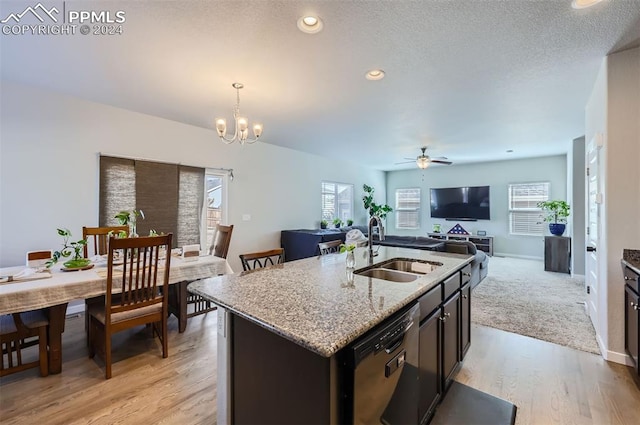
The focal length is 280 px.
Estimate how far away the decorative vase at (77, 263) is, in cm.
253.3
